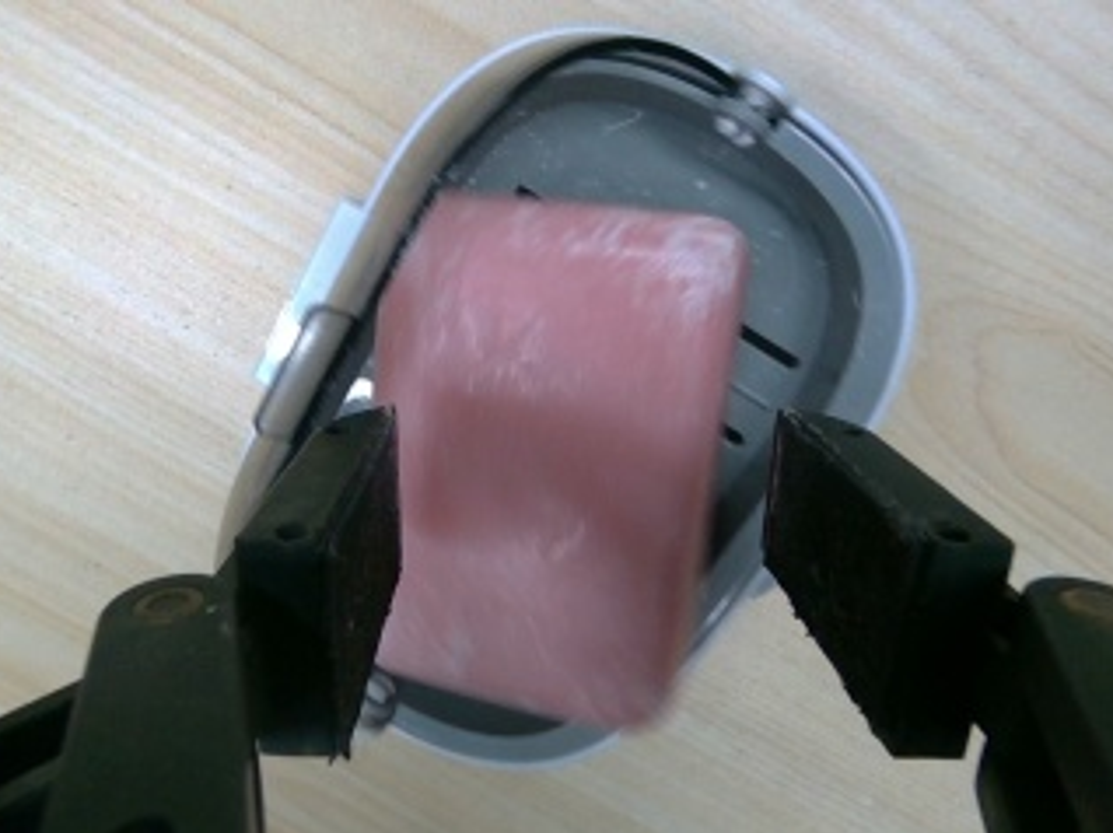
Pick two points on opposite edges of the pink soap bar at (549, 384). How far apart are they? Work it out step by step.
Actual size ≈ 8.6 cm
Endpoints: (503, 700), (576, 205)
Apparent size = √((576 − 503)² + (700 − 205)²) = 500 px
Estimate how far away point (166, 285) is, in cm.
17.4
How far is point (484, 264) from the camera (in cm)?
12.2
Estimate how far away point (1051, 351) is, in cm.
16.6
